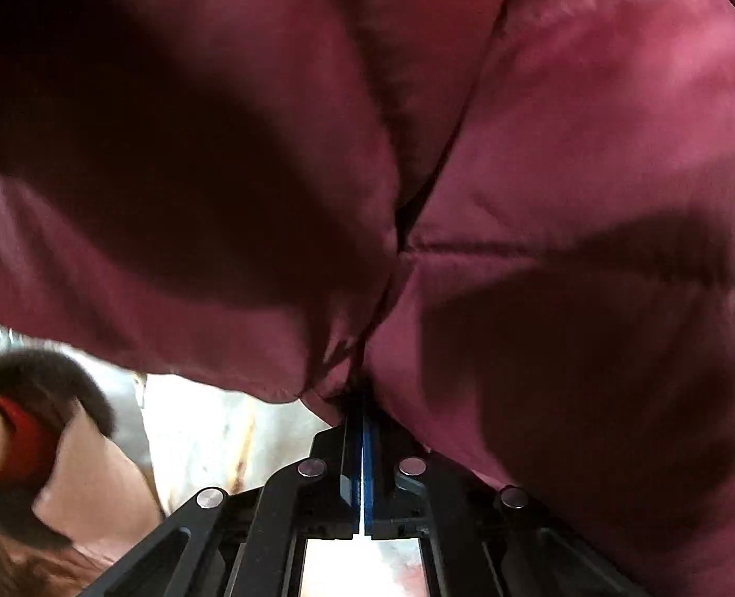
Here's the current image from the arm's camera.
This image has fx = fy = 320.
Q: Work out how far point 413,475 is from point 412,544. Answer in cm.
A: That's roughly 5.3 centimeters.
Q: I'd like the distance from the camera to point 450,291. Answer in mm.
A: It's roughly 102 millimeters from the lens.
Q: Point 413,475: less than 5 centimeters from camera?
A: no
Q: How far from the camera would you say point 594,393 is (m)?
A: 0.069 meters or so.
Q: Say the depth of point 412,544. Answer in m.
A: Around 0.094 meters.
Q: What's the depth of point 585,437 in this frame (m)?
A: Point 585,437 sits about 0.067 meters away.
